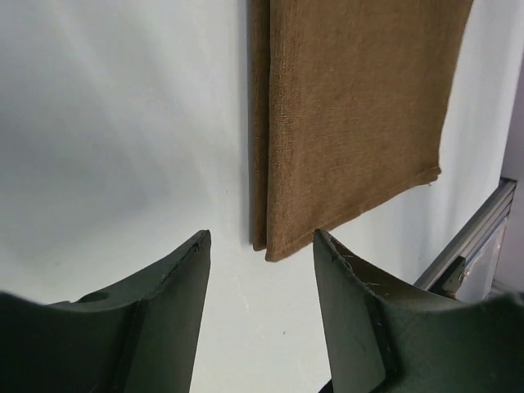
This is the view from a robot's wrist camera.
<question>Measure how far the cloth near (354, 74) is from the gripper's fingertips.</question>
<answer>about 14.0 cm</answer>
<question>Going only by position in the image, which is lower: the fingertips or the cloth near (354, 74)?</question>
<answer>the fingertips</answer>
